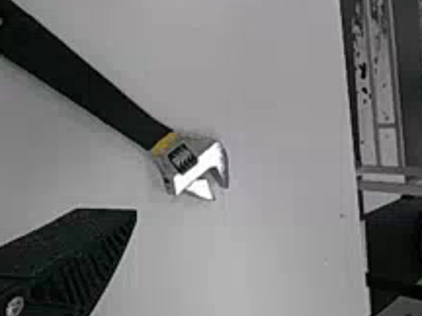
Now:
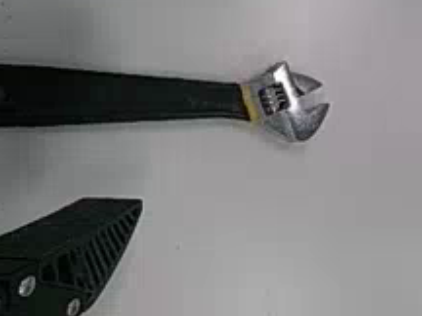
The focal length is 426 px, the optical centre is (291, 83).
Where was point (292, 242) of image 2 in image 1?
[192, 94]
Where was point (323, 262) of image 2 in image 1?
[224, 109]
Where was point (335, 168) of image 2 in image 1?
[223, 32]
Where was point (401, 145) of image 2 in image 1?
[284, 11]
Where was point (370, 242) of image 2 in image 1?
[265, 93]
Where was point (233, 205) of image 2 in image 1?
[131, 65]
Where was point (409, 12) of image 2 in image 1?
out of view
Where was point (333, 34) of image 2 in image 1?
out of view
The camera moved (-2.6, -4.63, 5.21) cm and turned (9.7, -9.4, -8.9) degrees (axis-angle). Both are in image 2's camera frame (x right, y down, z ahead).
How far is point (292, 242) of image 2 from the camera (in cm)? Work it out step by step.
Match in image 1: (192, 94)
Lens distortion: small
Without the rotation = (192, 94) rotated by (-9.7, 9.4, 8.9) degrees = (256, 156)
Parallax in y = 156 - 242 = -86 px
Pixels from centre = 156 - 83 = 73 px
Depth = (focal length * move down - pixels from centre * move ahead) / parallax = (426 * (-4.63) - 73 * 5.21) / (-86) = (-1972.38 - 380.33) / (-86) = -2352.71 / (-86) = 27.4 cm
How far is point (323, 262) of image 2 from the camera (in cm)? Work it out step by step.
Match in image 1: (224, 109)
Lens distortion: small
Without the rotation = (224, 109) rotated by (-9.7, 9.4, 8.9) degrees = (285, 176)
Parallax in y = 176 - 262 = -86 px
Pixels from centre = 176 - 83 = 93 px
Depth = (focal length * move down - pixels from centre * move ahead) / parallax = (426 * (-4.63) - 93 * 5.21) / (-86) = (-1972.38 - 484.53) / (-86) = -2456.91 / (-86) = 28.6 cm
